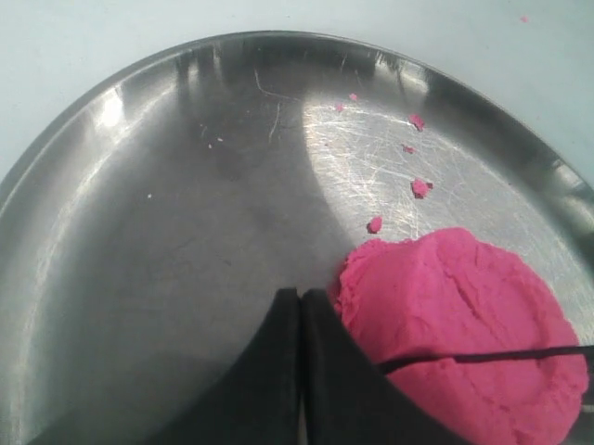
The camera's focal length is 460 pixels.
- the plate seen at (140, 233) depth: 13.9 centimetres.
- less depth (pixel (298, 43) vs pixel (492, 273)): Pixel (492, 273).
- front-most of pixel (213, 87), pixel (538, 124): Pixel (213, 87).
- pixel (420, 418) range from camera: 6.5 centimetres.
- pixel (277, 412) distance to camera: 6.6 centimetres.
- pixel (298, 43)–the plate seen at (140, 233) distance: 10.6 centimetres.
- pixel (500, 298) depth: 14.0 centimetres.
